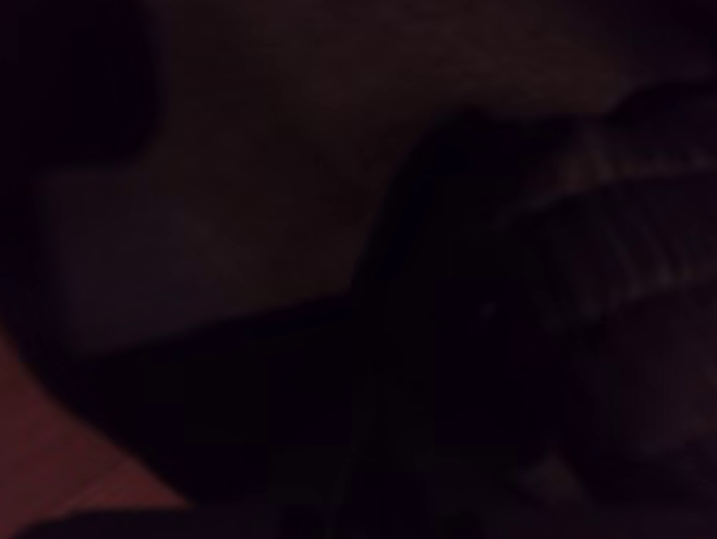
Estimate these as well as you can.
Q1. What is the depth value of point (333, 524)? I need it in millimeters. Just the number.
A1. 79

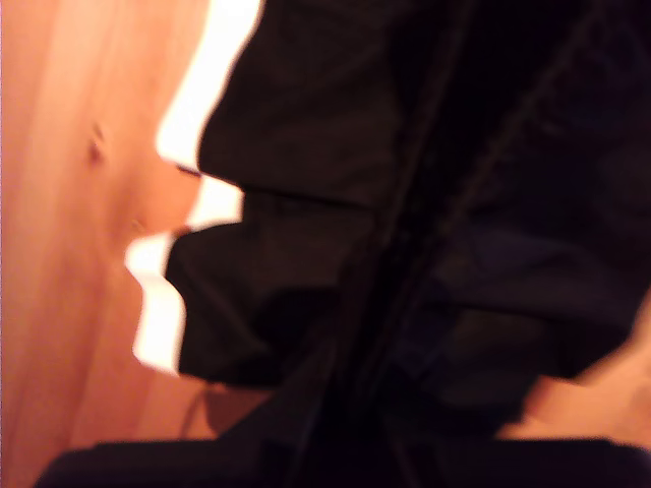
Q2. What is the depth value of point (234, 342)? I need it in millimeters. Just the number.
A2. 286

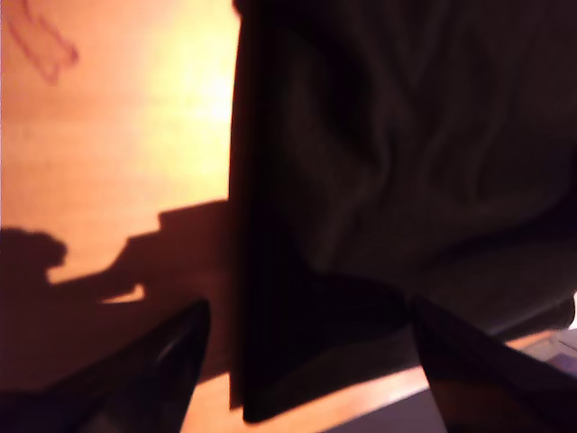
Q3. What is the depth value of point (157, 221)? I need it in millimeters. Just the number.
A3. 120

